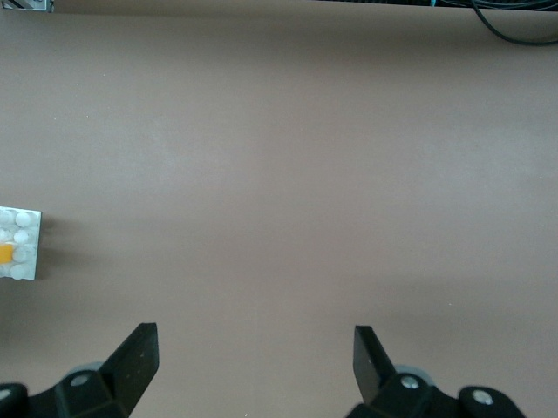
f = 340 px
Pixel (x=101, y=158) lies at roughly 61 cm from the camera.
The vector from pixel (x=535, y=259) to pixel (x=317, y=106) has a length of 48 cm.
Relative to the camera, pixel (x=317, y=106) sits at a depth of 60 cm.
The camera is separated from pixel (x=352, y=204) by 61 cm.
From the lens, pixel (x=535, y=259) is about 60 cm away.
Measured from the camera, pixel (x=256, y=213) is 61 cm away.
